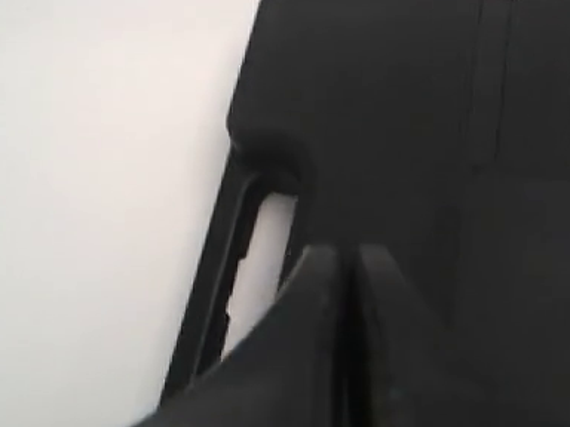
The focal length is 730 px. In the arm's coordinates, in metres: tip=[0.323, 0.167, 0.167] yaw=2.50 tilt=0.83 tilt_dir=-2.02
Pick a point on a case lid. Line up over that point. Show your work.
Case lid: pixel (517, 144)
Where the gripper would land: (428, 424)
Gap right in the image ≈ 0.042 m
Gap up in the image ≈ 0.095 m
Image right, in the arm's axes = (cos(yaw), sin(yaw)) = (cos(2.50), sin(2.50)) = (-0.801, 0.598)
Image up, in the arm's axes = (-sin(yaw), cos(yaw)) = (-0.598, -0.801)
Move = gap right × image right + gap up × image up = 0.042 × (-0.801, 0.598) + 0.095 × (-0.598, -0.801) = (-0.090, -0.051) m
Target = tip + move = (0.323, 0.167) + (-0.090, -0.051) = (0.233, 0.116) m
Length of the move = √((-0.090)² + (-0.051)²) = 0.103 m
Lined up already (within 0.02 m)? 0.103 ≥ 0.02, so no
